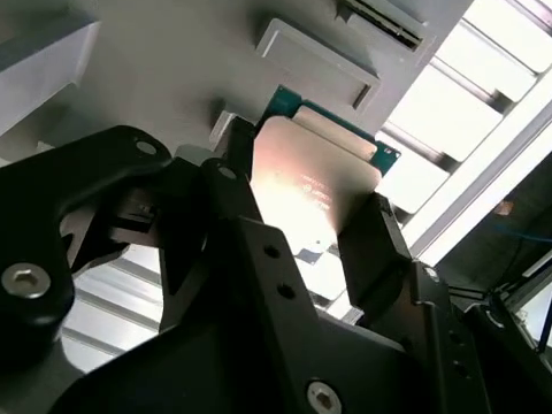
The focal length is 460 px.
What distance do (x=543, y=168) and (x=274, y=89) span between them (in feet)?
3.92

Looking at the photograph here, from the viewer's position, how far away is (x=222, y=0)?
0.654ft

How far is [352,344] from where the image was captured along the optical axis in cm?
8.5

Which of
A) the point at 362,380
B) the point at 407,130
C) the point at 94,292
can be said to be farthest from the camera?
the point at 94,292

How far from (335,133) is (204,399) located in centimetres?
10.9

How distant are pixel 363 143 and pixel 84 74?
0.14 meters

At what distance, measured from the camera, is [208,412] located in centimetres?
6.2

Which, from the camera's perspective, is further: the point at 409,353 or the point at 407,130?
the point at 407,130

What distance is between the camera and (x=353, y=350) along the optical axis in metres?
0.08

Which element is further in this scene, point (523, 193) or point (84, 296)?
point (523, 193)

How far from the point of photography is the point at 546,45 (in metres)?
0.22

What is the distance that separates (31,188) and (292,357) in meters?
0.05

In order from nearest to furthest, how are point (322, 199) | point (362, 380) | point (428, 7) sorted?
point (362, 380) < point (322, 199) < point (428, 7)

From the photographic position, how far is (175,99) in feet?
0.73

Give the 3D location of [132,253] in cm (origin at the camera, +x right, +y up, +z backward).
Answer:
(-8.9, -2.9, -28.1)

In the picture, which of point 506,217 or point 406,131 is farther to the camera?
point 506,217

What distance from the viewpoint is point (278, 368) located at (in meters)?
0.07

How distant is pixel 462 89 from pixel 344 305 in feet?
0.51

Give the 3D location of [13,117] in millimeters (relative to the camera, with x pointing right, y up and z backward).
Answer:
(-94, 32, -159)

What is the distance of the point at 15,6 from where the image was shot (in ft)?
0.66

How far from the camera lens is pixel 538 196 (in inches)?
48.65

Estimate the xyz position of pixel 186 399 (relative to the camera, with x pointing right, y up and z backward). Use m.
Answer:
(-0.012, -0.026, -0.062)

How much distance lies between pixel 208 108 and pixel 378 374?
172mm
